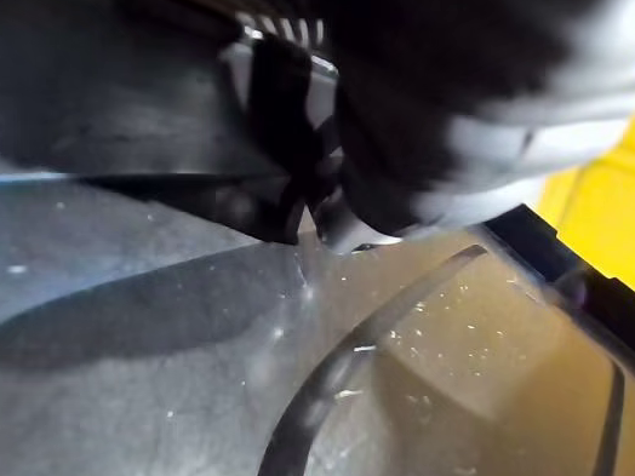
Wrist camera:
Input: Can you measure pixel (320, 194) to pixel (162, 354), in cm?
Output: 7.6
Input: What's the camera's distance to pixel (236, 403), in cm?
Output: 7.6
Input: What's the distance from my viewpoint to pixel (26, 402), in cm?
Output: 6.4
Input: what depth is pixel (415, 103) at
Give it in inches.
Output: 2.3
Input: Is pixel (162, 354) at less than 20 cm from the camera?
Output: yes
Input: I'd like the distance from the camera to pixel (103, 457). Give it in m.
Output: 0.063
